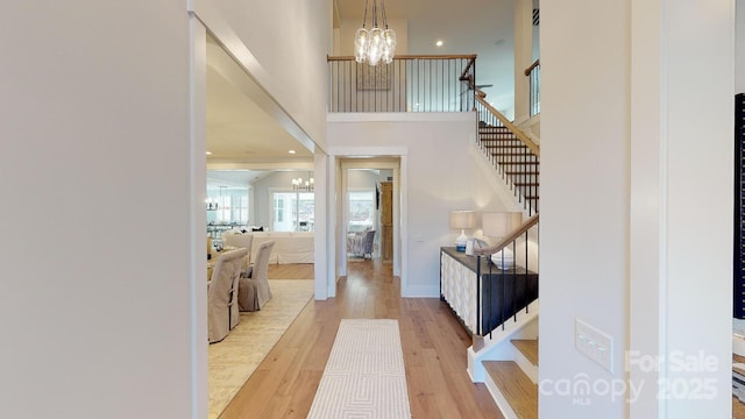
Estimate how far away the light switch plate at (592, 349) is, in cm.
106.5
